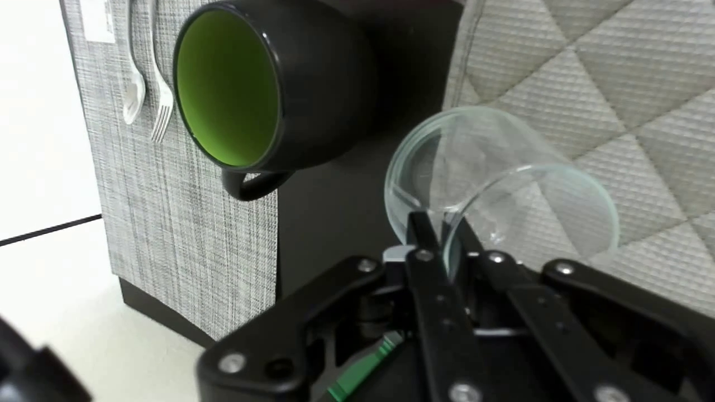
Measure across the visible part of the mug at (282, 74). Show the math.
True span ~ 12.1 cm
Endpoints: (185, 126), (362, 32)
Apparent span = sqrt((362 - 185)**2 + (126 - 32)**2) = 200 px
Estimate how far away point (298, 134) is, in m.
0.214
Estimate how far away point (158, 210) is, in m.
0.497
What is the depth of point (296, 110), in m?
0.206
